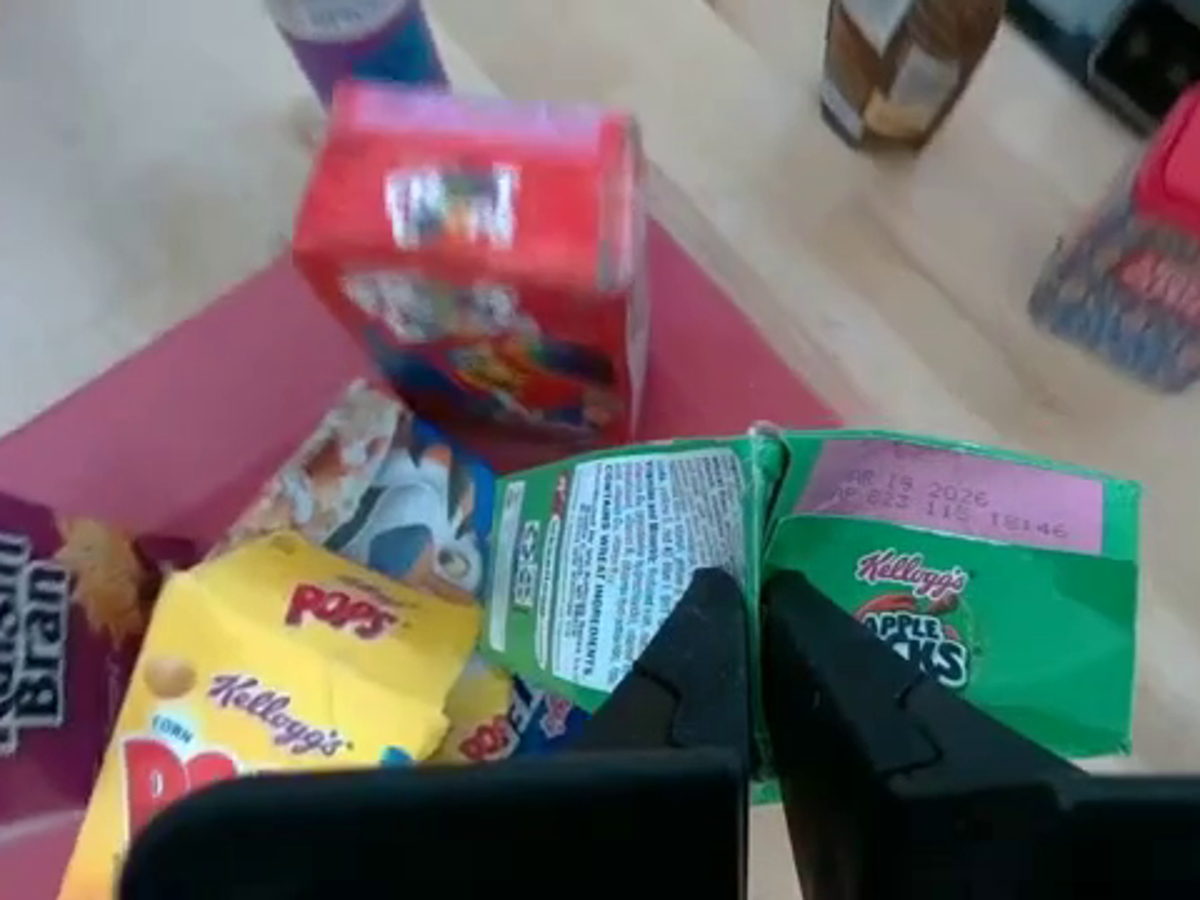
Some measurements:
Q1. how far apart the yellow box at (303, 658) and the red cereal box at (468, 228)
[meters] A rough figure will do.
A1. 0.10 meters

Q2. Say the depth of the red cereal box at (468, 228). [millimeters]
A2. 167 millimeters

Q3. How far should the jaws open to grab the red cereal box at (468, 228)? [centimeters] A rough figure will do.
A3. 7 centimeters

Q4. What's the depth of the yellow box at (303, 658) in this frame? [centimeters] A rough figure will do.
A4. 18 centimeters

